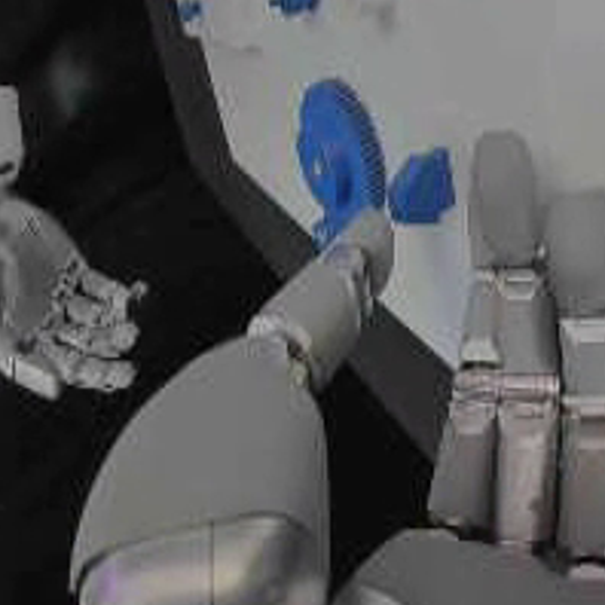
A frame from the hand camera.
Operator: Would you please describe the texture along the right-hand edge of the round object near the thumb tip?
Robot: It has a row of fine, closely spaced ridges along its edge.
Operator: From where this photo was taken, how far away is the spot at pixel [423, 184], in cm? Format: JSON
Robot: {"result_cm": 14}
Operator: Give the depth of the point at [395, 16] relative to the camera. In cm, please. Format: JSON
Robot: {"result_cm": 14}
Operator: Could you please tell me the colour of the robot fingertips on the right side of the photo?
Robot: Grey.
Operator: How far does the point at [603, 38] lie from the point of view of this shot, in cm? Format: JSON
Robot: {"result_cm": 7}
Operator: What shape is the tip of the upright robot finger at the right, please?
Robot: The fingertip is elongated with a rounded end.
